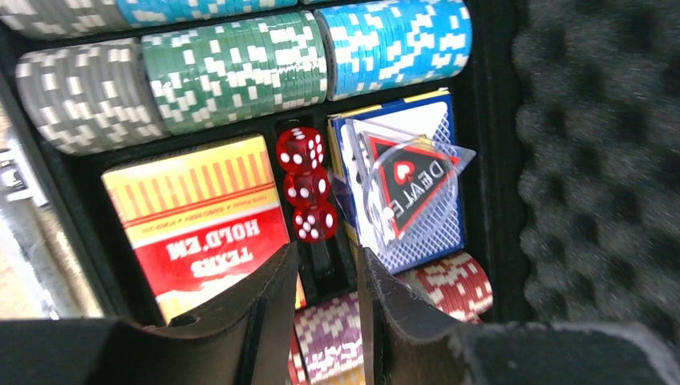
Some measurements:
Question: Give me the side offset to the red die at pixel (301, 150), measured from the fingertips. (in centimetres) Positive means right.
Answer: -1.2

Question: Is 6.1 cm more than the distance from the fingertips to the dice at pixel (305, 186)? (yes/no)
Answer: Yes.

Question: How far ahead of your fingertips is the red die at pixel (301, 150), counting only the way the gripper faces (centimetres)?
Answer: 4.0

